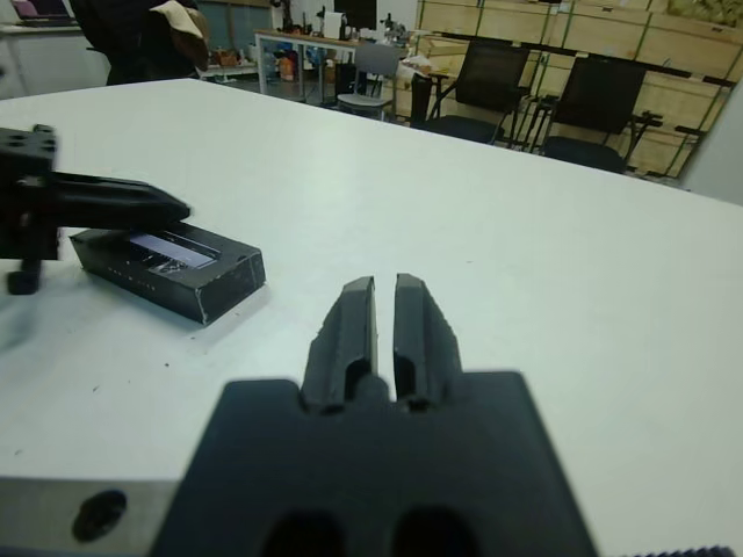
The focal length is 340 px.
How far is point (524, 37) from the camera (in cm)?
222.6
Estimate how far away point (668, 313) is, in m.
0.259
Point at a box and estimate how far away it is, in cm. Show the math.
Position in the image: (187, 268)
Opposite edges: (79, 233), (251, 293)
Size in pixels = √((251 − 79)² + (293 − 233)²) = 182 px
Physical size ≈ 11.8 cm
Depth = focal length × physical size / size in pixels = 340 × 11.8 / 182 = 22.0 cm
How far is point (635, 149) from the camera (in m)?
2.167
